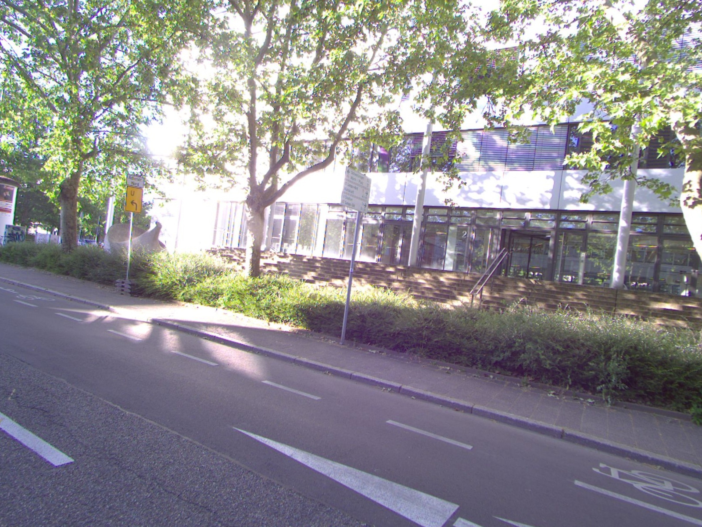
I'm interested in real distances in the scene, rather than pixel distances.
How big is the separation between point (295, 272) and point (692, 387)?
15005 mm

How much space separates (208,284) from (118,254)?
4768 mm

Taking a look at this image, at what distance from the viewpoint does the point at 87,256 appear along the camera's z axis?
14905mm

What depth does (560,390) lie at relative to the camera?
718 cm

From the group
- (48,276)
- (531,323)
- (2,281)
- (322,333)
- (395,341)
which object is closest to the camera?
(531,323)

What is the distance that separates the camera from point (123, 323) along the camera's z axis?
908cm

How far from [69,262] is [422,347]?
13.5 meters

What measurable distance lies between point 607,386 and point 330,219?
20282mm

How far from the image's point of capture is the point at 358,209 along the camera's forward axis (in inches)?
359

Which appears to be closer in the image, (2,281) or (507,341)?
(507,341)

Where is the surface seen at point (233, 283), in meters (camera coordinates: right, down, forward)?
(-3.20, 0.51, 11.76)

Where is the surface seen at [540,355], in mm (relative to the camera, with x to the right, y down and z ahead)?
(3239, 1500, 7395)

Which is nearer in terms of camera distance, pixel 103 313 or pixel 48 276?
pixel 103 313

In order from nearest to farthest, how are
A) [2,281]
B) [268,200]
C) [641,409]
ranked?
[641,409]
[268,200]
[2,281]

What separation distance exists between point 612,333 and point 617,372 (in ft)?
3.08

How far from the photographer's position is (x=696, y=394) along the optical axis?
644 centimetres

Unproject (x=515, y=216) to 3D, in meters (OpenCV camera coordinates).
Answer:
(9.38, -2.57, 24.90)

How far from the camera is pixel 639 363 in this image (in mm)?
6750

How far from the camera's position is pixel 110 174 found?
59.9 feet

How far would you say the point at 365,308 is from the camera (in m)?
9.72

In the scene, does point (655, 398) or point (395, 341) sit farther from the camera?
point (395, 341)

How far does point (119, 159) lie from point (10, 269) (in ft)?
26.1

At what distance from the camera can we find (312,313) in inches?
401
